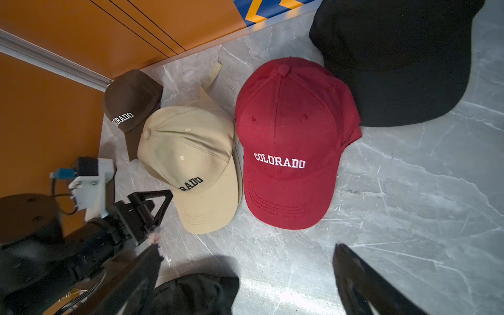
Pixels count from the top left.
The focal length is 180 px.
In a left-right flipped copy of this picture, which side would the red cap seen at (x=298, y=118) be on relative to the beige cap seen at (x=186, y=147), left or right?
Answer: Left
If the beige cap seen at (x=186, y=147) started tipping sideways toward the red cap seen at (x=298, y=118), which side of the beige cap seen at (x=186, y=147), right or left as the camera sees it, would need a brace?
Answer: Right
